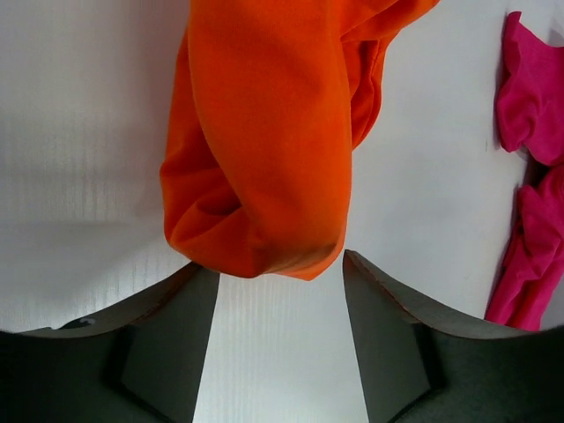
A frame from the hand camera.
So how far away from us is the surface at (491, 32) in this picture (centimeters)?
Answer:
32.1
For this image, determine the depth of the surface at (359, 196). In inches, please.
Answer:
9.6
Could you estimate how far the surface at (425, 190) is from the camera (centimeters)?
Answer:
29.6
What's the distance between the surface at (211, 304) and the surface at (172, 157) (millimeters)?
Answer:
59
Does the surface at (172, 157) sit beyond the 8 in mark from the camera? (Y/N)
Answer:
N
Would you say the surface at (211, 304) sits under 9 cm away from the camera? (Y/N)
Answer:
N
